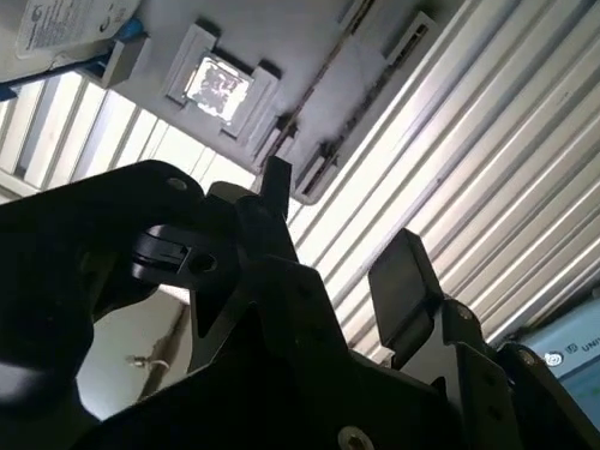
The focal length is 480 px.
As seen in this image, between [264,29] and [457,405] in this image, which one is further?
[264,29]

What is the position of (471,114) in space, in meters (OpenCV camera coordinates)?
(0.122, -0.079, 0.333)

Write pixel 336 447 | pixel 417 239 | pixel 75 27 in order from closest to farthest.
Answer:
pixel 336 447
pixel 417 239
pixel 75 27

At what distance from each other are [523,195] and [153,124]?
286 mm

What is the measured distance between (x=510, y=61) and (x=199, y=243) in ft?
0.956

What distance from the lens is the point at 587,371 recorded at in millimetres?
397

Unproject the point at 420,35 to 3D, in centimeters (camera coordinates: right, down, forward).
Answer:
(7.3, -11.5, 28.5)

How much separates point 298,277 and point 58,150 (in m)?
0.342

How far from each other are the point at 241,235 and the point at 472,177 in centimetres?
29.0

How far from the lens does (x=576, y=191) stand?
13.89 inches

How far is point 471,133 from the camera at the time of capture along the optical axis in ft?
1.115

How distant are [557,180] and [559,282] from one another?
9.6 centimetres

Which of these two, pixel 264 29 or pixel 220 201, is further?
pixel 264 29

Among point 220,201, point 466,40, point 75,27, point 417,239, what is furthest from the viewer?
point 466,40

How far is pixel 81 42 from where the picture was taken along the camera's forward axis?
263 mm

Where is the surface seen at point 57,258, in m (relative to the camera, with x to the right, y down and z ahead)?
(-0.039, 0.005, 0.078)

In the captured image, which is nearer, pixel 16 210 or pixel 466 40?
pixel 16 210

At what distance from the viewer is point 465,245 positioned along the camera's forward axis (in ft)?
1.255

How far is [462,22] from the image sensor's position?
12.01 inches

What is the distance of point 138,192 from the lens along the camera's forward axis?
0.102 metres

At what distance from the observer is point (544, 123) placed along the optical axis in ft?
1.084

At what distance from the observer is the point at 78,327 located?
69 mm

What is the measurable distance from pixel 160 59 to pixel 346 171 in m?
0.151
